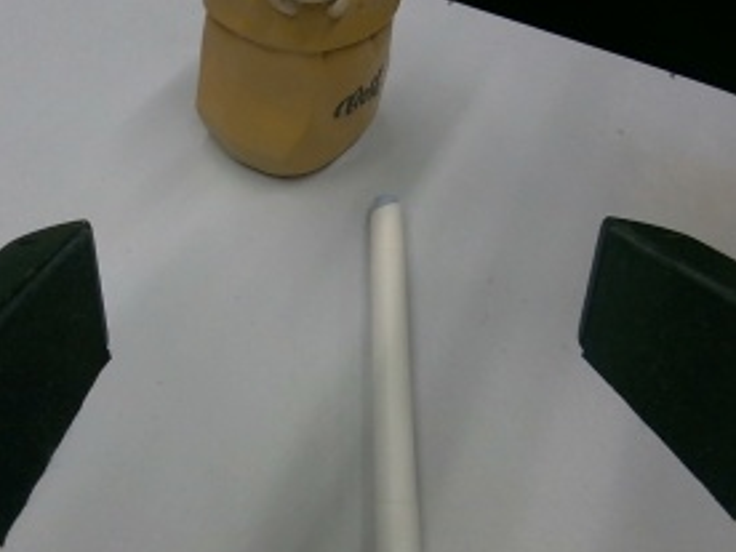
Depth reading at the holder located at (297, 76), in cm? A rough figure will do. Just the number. 21
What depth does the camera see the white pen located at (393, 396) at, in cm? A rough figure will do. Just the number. 19
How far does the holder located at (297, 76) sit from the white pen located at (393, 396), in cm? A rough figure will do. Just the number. 12
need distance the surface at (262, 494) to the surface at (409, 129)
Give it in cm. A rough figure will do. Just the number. 18
